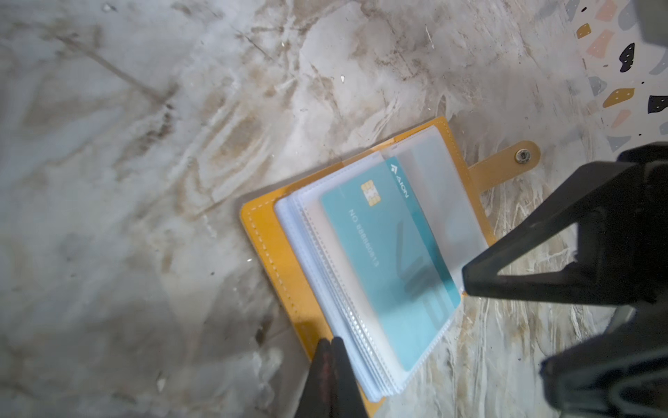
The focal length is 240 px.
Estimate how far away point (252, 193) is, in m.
0.10
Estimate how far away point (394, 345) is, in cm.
10.7
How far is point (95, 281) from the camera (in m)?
0.07
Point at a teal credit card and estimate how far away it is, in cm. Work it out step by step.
Location: (372, 206)
Edges: (357, 176), (435, 336)
Size in pixels = sqrt((435 - 357)^2 + (336 - 176)^2) = 178 px
Physical size ≈ 8.6 cm
Distance from the camera = focal length * physical size / size in pixels = 240 * 8.6 / 178 = 11.6 cm
